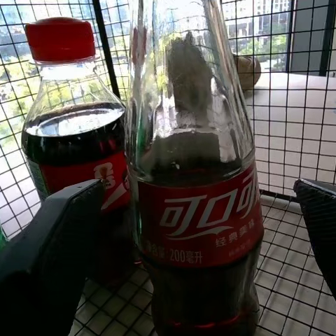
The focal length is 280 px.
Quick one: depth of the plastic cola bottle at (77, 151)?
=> around 13.2 centimeters
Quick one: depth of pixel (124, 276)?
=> around 18.2 centimeters
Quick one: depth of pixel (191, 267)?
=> around 10.0 centimeters
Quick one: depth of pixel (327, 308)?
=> around 15.1 centimeters
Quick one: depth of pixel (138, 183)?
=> around 10.1 centimeters
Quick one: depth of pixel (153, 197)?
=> around 9.7 centimeters
